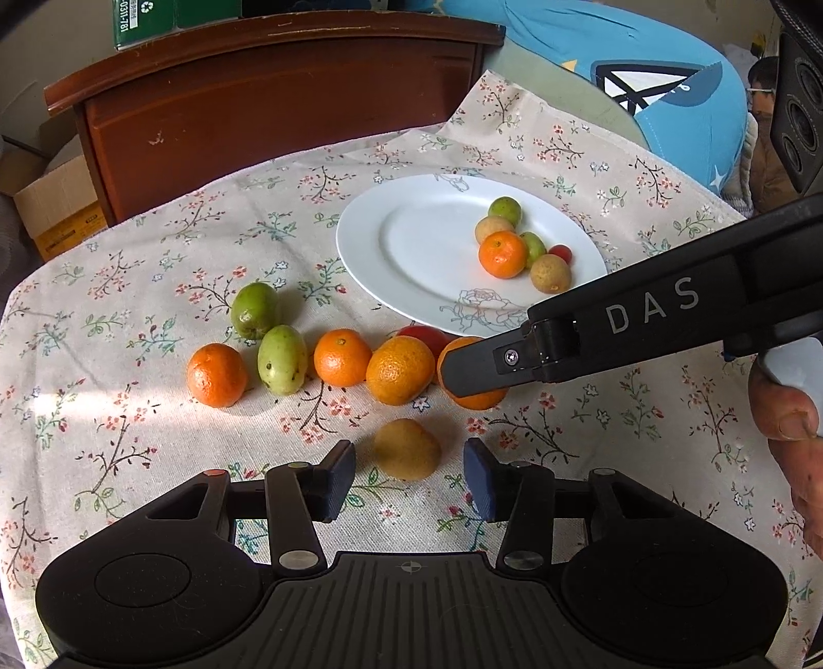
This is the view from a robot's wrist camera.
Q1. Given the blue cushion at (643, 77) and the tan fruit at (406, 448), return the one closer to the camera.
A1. Looking at the blue cushion at (643, 77) and the tan fruit at (406, 448), what sits nearer the lens is the tan fruit.

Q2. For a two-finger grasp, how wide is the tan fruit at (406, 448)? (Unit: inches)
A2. The real-world width of the tan fruit at (406, 448) is close to 1.2 in.

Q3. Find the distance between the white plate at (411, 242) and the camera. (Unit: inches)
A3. The depth of the white plate at (411, 242) is 10.8 in.

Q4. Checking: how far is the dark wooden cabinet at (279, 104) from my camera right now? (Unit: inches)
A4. The depth at the dark wooden cabinet at (279, 104) is 11.8 in.

